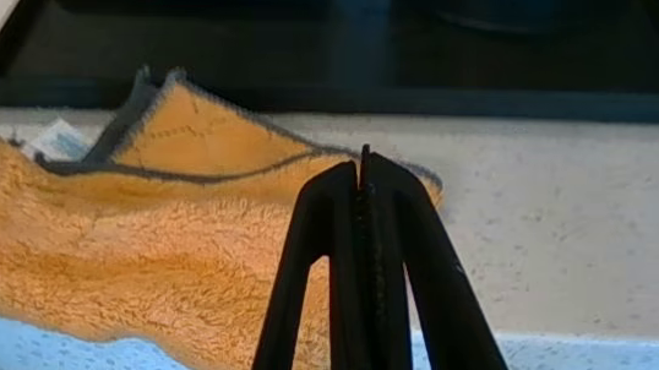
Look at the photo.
Which is farther away in this picture, the orange cloth at (121, 249) or the spot at (592, 264)?
=> the spot at (592, 264)
depth of the spot at (266, 20)
Report lengths in inches.
=> approx. 17.3 in
how far away is the spot at (10, 75) from the orange cloth at (121, 249)
Report lengths in inches.
=> approx. 6.6 in
